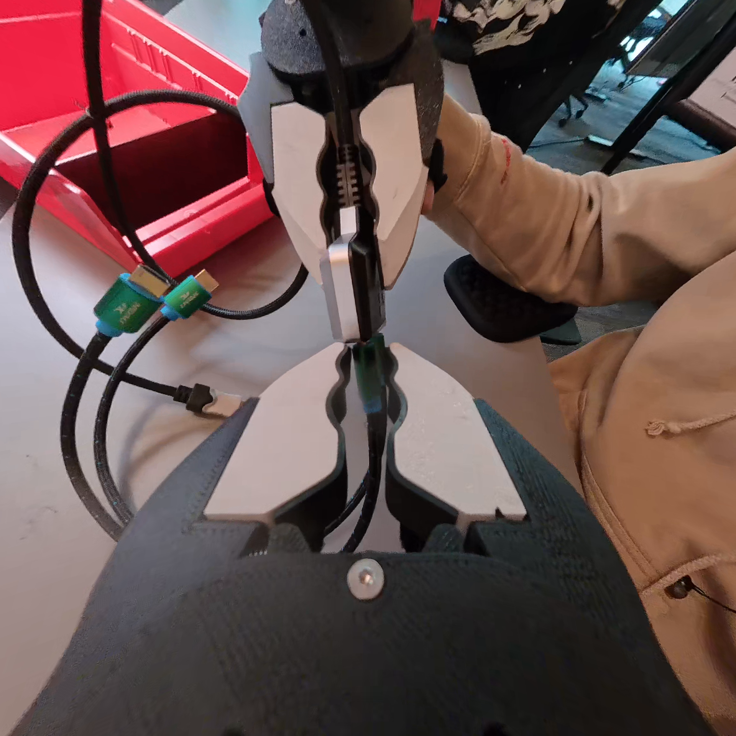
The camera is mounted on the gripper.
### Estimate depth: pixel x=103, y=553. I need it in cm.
I'd say 19.6 cm.

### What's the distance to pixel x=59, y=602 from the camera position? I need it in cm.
It's 18.2 cm away.

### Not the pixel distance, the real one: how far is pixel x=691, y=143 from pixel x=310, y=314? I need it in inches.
Around 175.0 in, point to point.

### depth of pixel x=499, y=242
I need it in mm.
317 mm.

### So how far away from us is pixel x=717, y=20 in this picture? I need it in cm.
53.5 cm, roughly.

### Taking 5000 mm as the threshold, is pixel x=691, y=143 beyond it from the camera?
no

